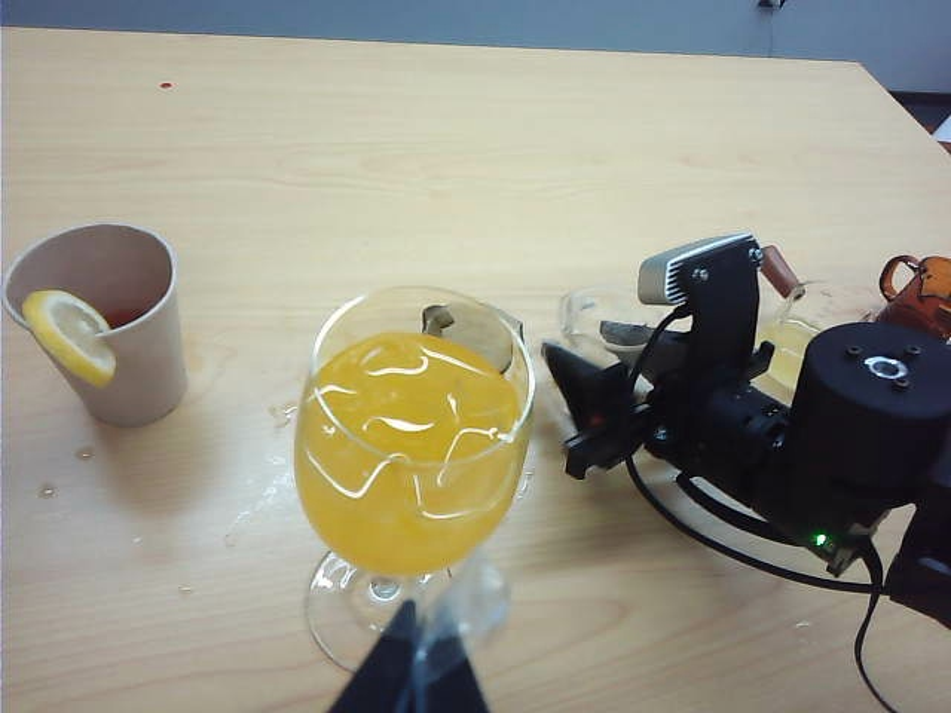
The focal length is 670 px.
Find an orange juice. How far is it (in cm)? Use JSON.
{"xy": [407, 479], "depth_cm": 19.1}
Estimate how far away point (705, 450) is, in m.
0.35
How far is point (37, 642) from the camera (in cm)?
30.9
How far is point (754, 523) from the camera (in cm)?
34.7
